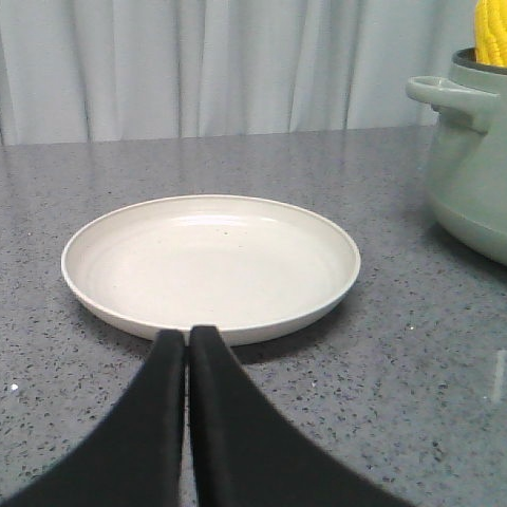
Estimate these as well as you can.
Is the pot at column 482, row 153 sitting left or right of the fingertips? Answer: Right.
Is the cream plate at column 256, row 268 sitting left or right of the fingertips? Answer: Right.
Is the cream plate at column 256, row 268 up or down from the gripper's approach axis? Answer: Down.
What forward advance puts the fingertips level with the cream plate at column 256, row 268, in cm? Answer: Around 23.4 centimetres.
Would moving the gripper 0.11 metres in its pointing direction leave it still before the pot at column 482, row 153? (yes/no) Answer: Yes.
